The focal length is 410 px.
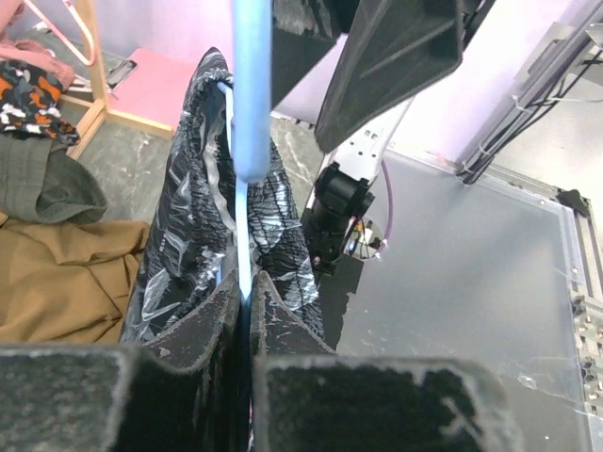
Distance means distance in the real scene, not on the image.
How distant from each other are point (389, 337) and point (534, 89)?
0.488 meters

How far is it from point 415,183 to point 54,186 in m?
0.652

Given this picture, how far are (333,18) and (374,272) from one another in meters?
0.506

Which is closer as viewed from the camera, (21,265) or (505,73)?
(21,265)

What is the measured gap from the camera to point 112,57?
849mm

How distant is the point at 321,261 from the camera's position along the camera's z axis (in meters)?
0.658

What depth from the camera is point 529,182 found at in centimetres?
94.4

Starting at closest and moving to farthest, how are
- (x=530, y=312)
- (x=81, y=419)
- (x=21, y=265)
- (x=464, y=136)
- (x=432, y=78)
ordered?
1. (x=81, y=419)
2. (x=432, y=78)
3. (x=21, y=265)
4. (x=530, y=312)
5. (x=464, y=136)

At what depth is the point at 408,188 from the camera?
831mm

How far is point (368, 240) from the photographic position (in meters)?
0.717

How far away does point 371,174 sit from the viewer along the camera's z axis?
576 mm

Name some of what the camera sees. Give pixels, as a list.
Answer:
- shorts [194,206]

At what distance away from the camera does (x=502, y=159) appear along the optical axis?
3.263ft

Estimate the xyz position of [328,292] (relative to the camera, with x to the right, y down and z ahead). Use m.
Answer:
(0.041, 0.104, 0.644)

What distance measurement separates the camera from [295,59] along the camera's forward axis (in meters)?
0.227

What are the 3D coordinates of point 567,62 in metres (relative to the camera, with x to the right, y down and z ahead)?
(0.416, -0.257, 0.671)

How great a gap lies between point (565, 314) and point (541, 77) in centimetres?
40.9

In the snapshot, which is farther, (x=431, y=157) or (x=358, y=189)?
(x=431, y=157)
